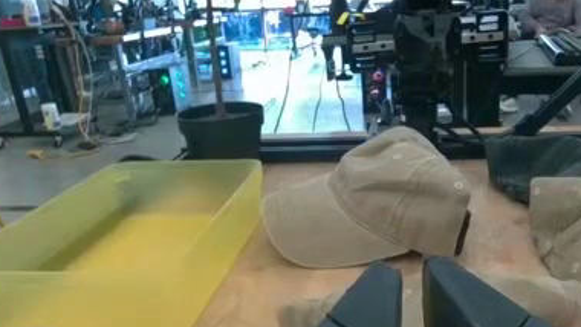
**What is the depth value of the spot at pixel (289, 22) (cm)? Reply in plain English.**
It's roughly 411.1 centimeters from the lens.

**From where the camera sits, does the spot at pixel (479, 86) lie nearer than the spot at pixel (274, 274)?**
No

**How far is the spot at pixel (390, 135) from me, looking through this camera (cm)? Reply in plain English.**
The depth is 50.6 centimeters.

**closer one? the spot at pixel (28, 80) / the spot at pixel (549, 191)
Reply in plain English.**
Pretty sure it's the spot at pixel (549, 191).

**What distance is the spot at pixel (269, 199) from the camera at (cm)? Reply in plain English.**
That's 51.8 centimeters.

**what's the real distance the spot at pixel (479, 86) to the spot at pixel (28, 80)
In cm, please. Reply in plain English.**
About 451.0 centimeters apart.

